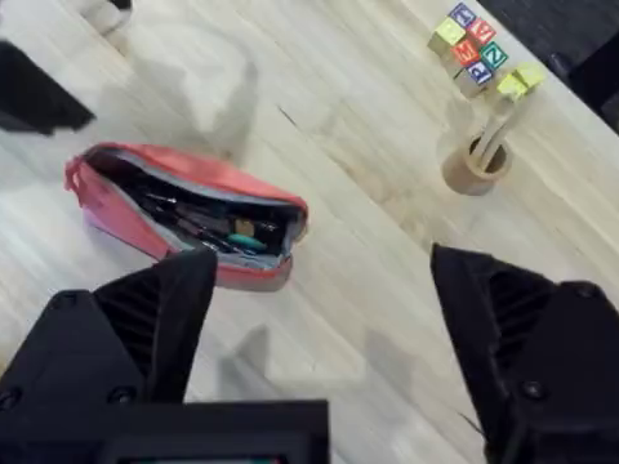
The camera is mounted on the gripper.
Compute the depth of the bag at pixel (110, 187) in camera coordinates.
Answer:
About 42.4cm.
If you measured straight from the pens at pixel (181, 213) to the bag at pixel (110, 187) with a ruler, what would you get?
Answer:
Straight line: 7.7cm.
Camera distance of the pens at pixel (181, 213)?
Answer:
48.1cm.
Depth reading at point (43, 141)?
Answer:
50.8cm, roughly.
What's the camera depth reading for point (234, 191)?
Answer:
Around 45.0cm.
